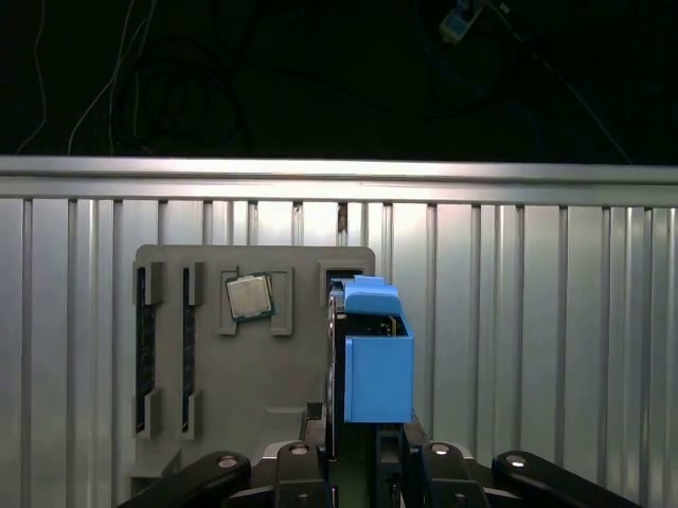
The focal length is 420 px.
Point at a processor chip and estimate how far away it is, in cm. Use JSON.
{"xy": [250, 295], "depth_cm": 35.1}
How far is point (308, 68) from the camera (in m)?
1.191
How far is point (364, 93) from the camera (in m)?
1.191
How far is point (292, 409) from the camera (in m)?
0.363
